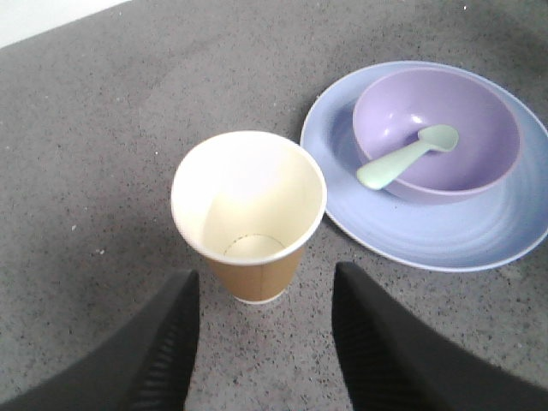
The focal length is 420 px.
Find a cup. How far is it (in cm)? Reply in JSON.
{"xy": [250, 192], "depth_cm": 29.3}
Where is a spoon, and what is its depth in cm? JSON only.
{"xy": [440, 137], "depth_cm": 39.4}
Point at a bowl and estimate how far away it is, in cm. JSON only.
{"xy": [409, 100], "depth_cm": 40.1}
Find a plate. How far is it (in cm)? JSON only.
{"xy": [484, 231], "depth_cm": 35.5}
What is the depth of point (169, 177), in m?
0.40
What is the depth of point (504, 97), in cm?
40.3
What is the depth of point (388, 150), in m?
0.39
